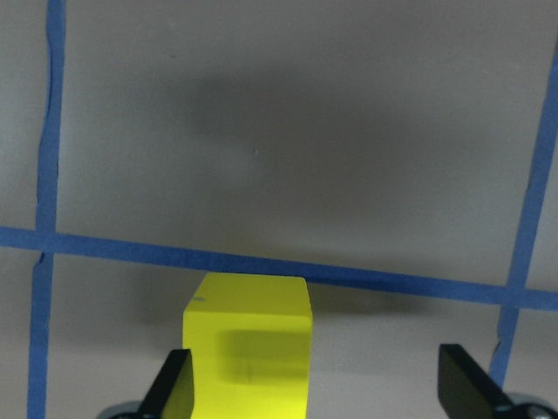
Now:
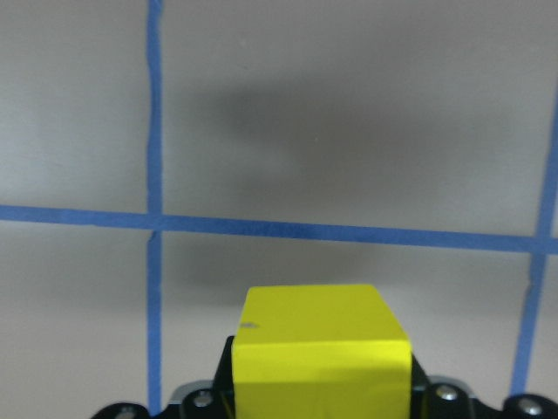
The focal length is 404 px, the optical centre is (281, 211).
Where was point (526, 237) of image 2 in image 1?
[496, 287]
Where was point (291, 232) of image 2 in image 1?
[219, 265]
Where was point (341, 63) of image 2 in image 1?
[292, 61]
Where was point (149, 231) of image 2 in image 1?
[37, 253]
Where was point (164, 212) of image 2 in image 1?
[57, 230]
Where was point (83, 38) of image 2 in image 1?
out of view
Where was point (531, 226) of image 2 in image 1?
[502, 274]
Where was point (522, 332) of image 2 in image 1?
hidden
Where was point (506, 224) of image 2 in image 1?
[474, 270]
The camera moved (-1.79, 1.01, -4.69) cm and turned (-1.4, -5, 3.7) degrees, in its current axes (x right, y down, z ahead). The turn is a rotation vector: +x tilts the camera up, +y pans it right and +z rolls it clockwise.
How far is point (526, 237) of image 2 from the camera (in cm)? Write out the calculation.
Same point in image 1: (496, 287)
Lens distortion: small
Without the rotation = (496, 287) rotated by (1.4, 5, -3.7) degrees = (547, 265)
Disparity in y = 265 - 237 = 28 px
Pixels from centre = 265 - 211 = 54 px
Depth = (focal length * move down - pixels from centre * move ahead) / disparity = (404 * 1.01 - 54 * (-4.69)) / 28 = (408.04 - (-253.26)) / 28 = 661.3 / 28 = 23.6 cm
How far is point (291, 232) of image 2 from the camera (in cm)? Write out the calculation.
Same point in image 1: (219, 265)
Lens distortion: small
Without the rotation = (219, 265) rotated by (1.4, 5, -3.7) degrees = (258, 257)
Disparity in x = 258 - 291 = -33 px
Pixels from centre = 258 - 281 = -23 px
Depth = (focal length * move right - pixels from centre * move ahead) / disparity = (404 * (-1.79) - (-23) * (-4.69)) / (-33) = (-723.16 - 107.87) / (-33) = -831.03 / (-33) = 25.2 cm
